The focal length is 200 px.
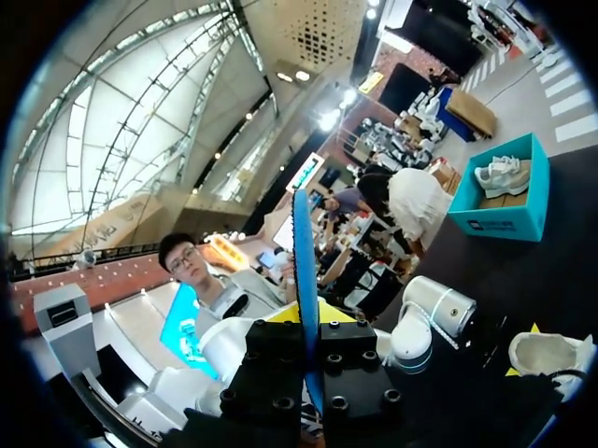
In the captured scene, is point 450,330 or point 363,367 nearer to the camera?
point 363,367

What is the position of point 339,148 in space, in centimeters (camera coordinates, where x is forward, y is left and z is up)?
(622.9, -92.3, 273.5)

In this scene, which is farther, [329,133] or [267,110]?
[329,133]

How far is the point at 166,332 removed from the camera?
3.997 ft

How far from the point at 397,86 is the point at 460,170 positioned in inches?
167.37

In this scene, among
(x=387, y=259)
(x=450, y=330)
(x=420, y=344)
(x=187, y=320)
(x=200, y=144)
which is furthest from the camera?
(x=200, y=144)

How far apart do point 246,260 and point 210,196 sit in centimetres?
249.1

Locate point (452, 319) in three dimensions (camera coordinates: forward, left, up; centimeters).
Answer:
(30.4, -29.5, -18.9)

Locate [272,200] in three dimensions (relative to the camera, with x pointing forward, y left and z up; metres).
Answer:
(7.083, 1.468, 1.083)

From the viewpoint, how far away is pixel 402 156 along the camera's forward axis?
4.080 meters

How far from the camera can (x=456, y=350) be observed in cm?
35.0

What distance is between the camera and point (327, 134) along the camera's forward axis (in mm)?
6261

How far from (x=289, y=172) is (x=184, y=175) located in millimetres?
3668

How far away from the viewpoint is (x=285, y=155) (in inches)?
265.06

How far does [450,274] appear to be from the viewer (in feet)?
1.896

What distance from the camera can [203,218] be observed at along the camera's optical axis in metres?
5.727

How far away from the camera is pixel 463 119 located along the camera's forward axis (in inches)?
70.47

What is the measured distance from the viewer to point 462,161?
2.242m

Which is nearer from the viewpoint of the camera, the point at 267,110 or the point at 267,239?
the point at 267,110

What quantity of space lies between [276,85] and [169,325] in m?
6.782

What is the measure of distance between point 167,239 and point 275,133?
6322mm

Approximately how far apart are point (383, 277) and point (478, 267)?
0.984 m

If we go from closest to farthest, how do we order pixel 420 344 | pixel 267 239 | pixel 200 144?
pixel 420 344 → pixel 200 144 → pixel 267 239
